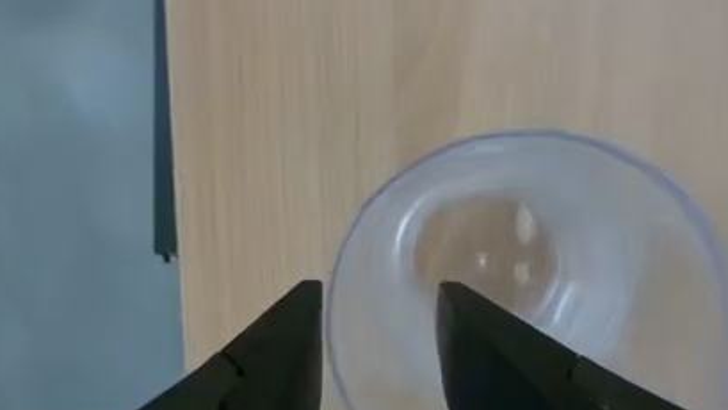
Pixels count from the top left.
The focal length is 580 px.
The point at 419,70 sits 18.9 centimetres from the camera.
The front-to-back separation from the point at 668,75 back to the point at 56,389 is 108.9 centimetres.
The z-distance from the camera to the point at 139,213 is 122.2 centimetres.
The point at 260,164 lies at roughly 19.5 centimetres from the camera.
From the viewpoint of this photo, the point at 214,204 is 19.7 centimetres away.
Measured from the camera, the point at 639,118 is 18.4 centimetres away.
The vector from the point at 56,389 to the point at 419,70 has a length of 138.0 centimetres.
